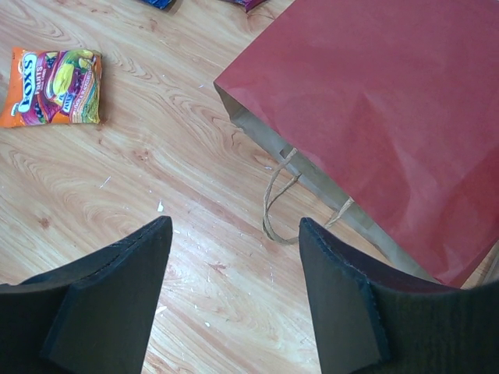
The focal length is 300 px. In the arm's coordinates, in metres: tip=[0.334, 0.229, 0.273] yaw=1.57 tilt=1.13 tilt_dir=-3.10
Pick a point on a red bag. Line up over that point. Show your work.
Red bag: at (382, 89)
Going straight down, the gripper lands at: (259, 250)
Error right in the image ≈ 0.127 m
Error up in the image ≈ 0.145 m
Image right, in the arm's axes = (cos(yaw), sin(yaw)) = (cos(1.57), sin(1.57)) = (0.001, 1.000)
Image up, in the arm's axes = (-sin(yaw), cos(yaw)) = (-1.000, 0.001)
Move = error right × image right + error up × image up = 0.127 × (0.001, 1.000) + 0.145 × (-1.000, 0.001) = (-0.145, 0.127) m
New position = tip + move = (0.334, 0.229) + (-0.145, 0.127) = (0.189, 0.356) m
Length of the move = √((-0.145)² + 0.127²) = 0.193 m
Lined up before moving (within 0.02 m)? 0.193 ≥ 0.02, so no
